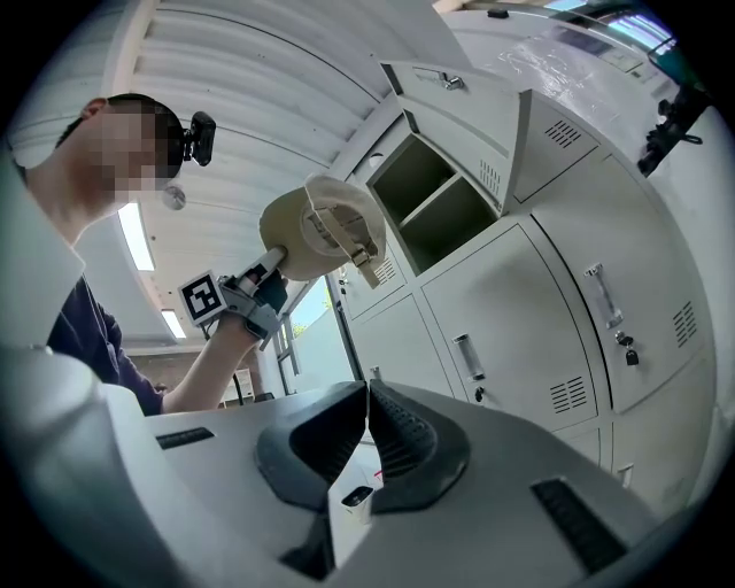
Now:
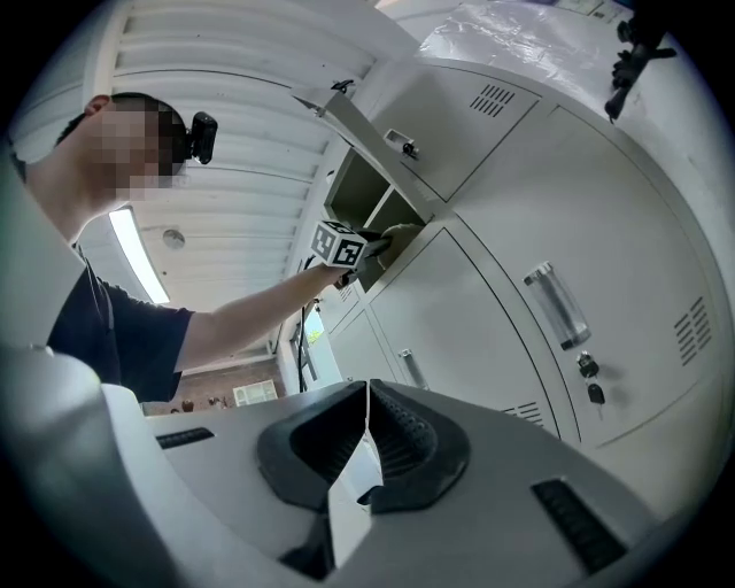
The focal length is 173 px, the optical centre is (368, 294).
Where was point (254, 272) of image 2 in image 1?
[250, 251]
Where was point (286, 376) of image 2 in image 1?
[264, 367]
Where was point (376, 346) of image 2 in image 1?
[422, 332]
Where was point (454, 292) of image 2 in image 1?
[522, 280]
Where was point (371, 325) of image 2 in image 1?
[419, 310]
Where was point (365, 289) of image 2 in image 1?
[416, 274]
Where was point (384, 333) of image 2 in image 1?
[435, 318]
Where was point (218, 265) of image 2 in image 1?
[214, 237]
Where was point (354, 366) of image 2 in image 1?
[387, 352]
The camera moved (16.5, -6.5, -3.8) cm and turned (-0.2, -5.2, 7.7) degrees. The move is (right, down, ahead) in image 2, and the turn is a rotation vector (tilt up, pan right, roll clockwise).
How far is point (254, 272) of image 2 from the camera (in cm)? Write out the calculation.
In image 1: (250, 251)
Lens distortion: too large to triangulate
Depth by eye ≈ 210.6 cm
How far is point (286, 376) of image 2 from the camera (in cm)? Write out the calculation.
In image 1: (264, 367)
Lens distortion: too large to triangulate
Depth by eye ≈ 349.8 cm
